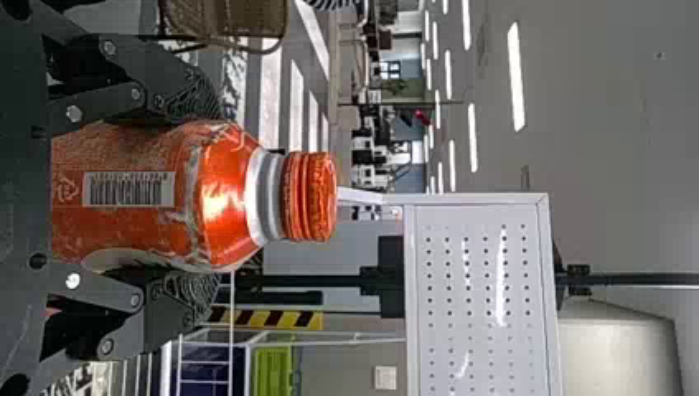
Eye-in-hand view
closer one? the spot at pixel x=347, y=111 / the spot at pixel x=610, y=154
Answer in a sentence.
Between the spot at pixel x=347, y=111 and the spot at pixel x=610, y=154, the one closer to the camera is the spot at pixel x=610, y=154.
Determine whether the spot at pixel x=619, y=81 or the spot at pixel x=304, y=259 is closer to the camera. Answer in a sentence.
In the depth comparison of the spot at pixel x=619, y=81 and the spot at pixel x=304, y=259, the closer one is the spot at pixel x=304, y=259.
What's the camera's distance to the spot at pixel x=653, y=137? Give it in centimeters. Answer in a sentence.
The range from the camera to the spot at pixel x=653, y=137 is 208 centimetres.
How big is the depth gap between the spot at pixel x=361, y=226 and the spot at pixel x=503, y=205? Give it in centimeters. Answer in a sentence.
The difference in camera distance, the spot at pixel x=361, y=226 minus the spot at pixel x=503, y=205, is 156 centimetres.
Determine the distance from the spot at pixel x=610, y=154 to the spot at pixel x=304, y=259. Give it in centimeters. Answer in a sentence.
The estimated distance from the spot at pixel x=304, y=259 to the spot at pixel x=610, y=154 is 222 centimetres.
